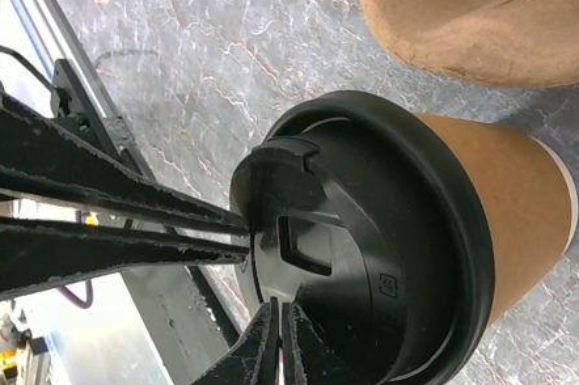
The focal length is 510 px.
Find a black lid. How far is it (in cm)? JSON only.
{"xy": [362, 210], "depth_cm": 10.9}
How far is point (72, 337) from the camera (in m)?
0.717
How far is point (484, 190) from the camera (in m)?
0.124
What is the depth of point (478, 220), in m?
0.114
